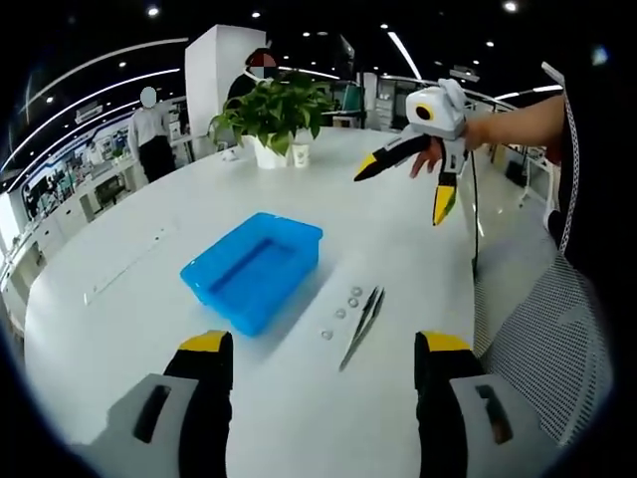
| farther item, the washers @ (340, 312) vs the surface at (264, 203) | the surface at (264, 203) |
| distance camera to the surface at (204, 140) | 111.4 inches |
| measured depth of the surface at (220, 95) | 92.8 inches |
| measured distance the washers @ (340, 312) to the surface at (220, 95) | 137.9 inches |
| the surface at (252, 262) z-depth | 12.1 inches |
